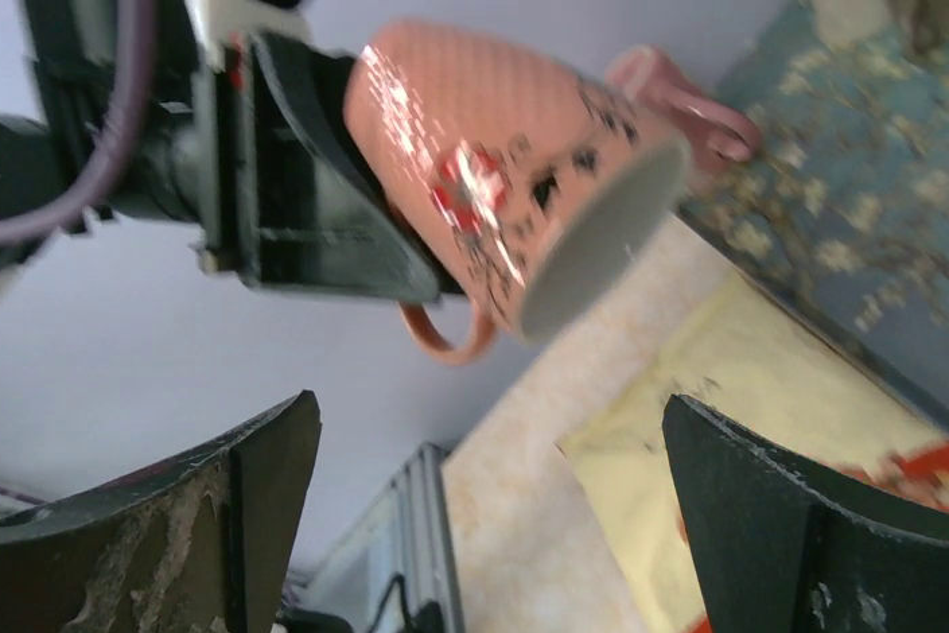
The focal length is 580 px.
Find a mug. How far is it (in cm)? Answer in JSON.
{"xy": [529, 167], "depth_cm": 15.1}
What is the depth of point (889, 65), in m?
0.42
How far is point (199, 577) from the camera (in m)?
0.09
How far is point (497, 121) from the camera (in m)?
0.16
